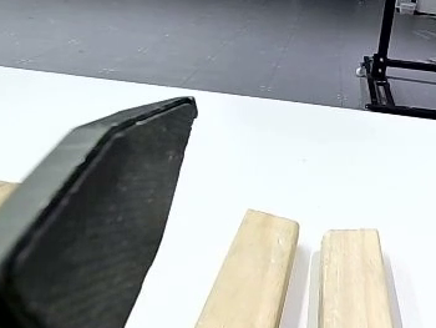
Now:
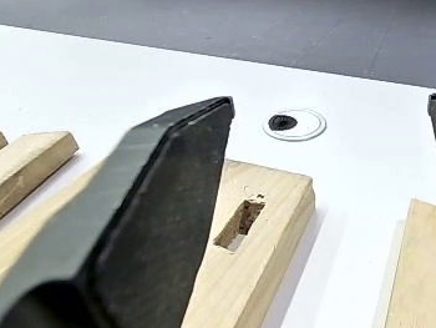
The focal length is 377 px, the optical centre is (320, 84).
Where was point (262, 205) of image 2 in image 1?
hidden
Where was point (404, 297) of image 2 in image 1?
[217, 305]
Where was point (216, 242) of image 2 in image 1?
hidden
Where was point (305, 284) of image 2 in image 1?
hidden
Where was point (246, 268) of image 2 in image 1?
hidden
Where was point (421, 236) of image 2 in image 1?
[249, 243]
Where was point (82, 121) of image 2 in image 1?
out of view
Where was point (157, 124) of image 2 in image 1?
on the gripper
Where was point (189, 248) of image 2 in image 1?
on the gripper
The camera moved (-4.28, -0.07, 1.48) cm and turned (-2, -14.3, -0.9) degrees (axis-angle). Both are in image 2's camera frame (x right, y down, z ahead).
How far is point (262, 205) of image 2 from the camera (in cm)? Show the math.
In image 1: hidden, so can't triangulate
Estimated depth ≈ 22.3 cm
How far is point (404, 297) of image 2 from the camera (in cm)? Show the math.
In image 1: (217, 305)
Lens distortion: small
With the camera's turn undone = (217, 305) rotated by (2, 14.3, 0.9) degrees = (311, 279)
Disparity in x = 311 - 404 = -93 px
Pixels from centre = 311 - 320 = -9 px
Depth = (focal length * move right - pixels from centre * move ahead) / disparity = (377 * (-4.28) - (-9) * 1.48) / (-93) = (-1613.56 - (-13.32)) / (-93) = -1600.24 / (-93) = 17.2 cm
